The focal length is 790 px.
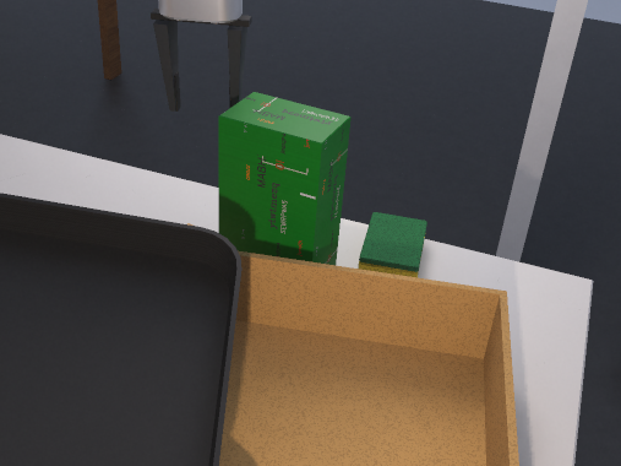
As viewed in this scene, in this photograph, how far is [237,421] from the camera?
612 millimetres

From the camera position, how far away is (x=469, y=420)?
629 mm

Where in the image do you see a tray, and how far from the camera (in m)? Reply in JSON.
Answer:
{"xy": [27, 366], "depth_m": 0.540}

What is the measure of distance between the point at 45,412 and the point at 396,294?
29.7cm

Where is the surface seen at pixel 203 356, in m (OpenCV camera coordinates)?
(-0.078, 0.090, 0.575)

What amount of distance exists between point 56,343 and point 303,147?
0.834 ft

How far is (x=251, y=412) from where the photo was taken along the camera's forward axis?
0.62 meters

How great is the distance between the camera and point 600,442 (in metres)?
1.85

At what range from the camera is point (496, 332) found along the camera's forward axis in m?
0.64

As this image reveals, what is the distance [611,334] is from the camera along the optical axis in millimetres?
2202

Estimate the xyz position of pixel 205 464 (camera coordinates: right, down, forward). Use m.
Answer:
(-0.070, 0.154, 0.523)

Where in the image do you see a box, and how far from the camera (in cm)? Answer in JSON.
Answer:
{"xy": [282, 178], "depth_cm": 69.2}

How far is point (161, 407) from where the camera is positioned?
54.2 centimetres

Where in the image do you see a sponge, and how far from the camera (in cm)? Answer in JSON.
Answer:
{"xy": [393, 244], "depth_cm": 79.6}

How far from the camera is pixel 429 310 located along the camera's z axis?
67.4cm
